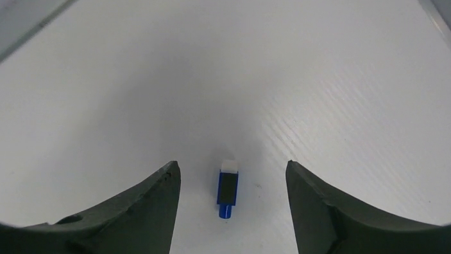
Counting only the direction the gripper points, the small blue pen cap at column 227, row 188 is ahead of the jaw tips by 14 millimetres.
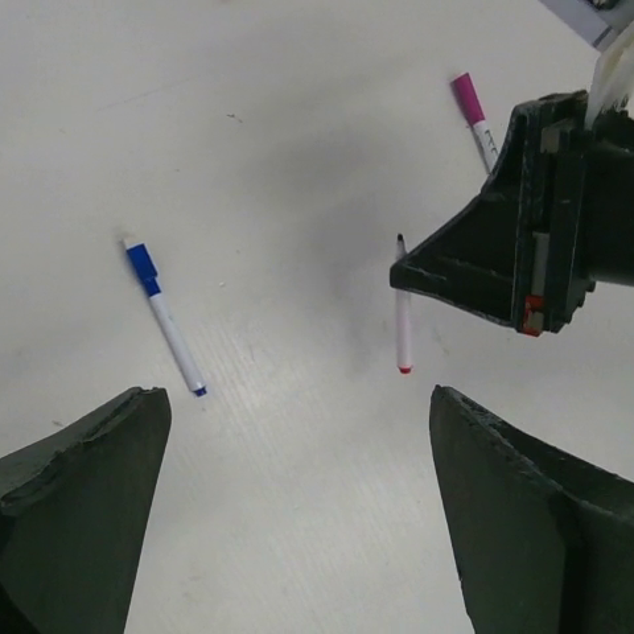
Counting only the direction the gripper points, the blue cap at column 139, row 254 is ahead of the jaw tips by 183 millimetres.
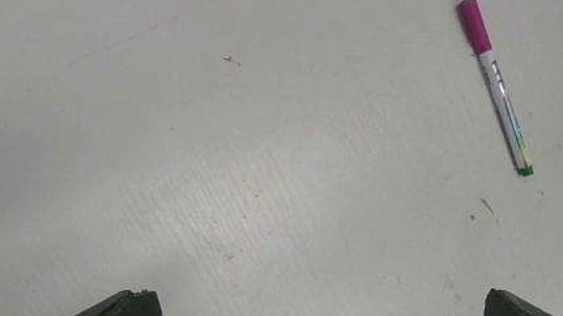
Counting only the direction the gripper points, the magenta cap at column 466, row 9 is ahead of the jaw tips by 303 millimetres.
